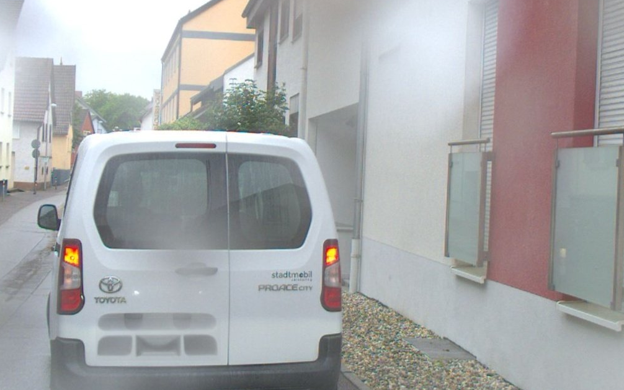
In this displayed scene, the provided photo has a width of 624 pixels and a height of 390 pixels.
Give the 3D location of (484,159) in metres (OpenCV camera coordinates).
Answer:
(1.43, -0.28, 8.43)

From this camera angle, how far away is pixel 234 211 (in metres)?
5.74

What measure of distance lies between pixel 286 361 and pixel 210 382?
47cm

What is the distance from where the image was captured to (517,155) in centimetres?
814

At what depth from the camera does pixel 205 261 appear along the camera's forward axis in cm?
573

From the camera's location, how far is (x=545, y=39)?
7627 mm

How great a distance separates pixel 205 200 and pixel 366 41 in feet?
27.9

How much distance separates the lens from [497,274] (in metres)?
8.52

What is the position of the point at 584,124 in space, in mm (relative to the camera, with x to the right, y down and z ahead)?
(1866, -465, 6964)

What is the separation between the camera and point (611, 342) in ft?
21.1

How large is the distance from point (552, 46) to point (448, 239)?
117 inches

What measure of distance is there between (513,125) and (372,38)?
232 inches

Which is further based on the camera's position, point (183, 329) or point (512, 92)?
point (512, 92)

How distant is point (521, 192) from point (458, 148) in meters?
1.77

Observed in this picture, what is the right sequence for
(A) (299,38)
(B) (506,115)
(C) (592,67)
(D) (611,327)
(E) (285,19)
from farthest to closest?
(E) (285,19), (A) (299,38), (B) (506,115), (C) (592,67), (D) (611,327)

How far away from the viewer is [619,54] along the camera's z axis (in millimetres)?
6751

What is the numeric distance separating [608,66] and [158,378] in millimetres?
3664

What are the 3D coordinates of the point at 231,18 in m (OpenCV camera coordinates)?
(-4.34, -9.14, 54.03)

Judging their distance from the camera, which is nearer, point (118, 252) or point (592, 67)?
point (118, 252)

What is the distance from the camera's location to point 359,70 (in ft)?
48.3

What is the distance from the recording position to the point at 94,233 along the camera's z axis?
5.62m

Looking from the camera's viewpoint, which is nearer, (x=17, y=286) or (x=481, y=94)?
(x=17, y=286)

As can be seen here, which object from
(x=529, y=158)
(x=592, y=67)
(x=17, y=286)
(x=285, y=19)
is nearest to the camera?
(x=17, y=286)
